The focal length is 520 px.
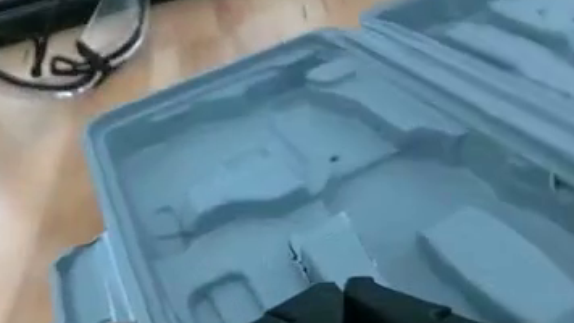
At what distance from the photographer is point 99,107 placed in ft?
0.927

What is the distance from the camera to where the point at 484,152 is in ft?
0.542

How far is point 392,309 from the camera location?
79 mm

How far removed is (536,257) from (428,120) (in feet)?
0.212

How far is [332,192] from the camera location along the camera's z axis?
0.559ft

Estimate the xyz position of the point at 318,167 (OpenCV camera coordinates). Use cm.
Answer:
(1.1, 0.2, 18.1)

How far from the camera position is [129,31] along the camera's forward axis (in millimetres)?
348

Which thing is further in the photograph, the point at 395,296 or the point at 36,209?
the point at 36,209

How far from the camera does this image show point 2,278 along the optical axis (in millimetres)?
185

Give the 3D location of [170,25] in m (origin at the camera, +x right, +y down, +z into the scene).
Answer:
(-0.080, -0.092, 0.365)

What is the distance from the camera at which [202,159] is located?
198mm

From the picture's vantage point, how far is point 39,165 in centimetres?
24.7

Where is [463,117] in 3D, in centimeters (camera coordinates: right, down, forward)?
(5.7, -1.4, 17.2)

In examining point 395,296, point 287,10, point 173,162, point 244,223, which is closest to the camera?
point 395,296

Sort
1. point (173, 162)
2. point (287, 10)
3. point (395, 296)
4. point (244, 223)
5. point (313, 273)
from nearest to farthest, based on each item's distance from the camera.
point (395, 296) → point (313, 273) → point (244, 223) → point (173, 162) → point (287, 10)

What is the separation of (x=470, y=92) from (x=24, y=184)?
0.626 ft

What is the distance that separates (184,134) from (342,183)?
7.6cm

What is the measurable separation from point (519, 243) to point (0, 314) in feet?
0.535

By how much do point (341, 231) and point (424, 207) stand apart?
2.9cm

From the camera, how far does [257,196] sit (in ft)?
0.549

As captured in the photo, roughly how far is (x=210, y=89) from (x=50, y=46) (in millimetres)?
219

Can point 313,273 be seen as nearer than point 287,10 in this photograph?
Yes
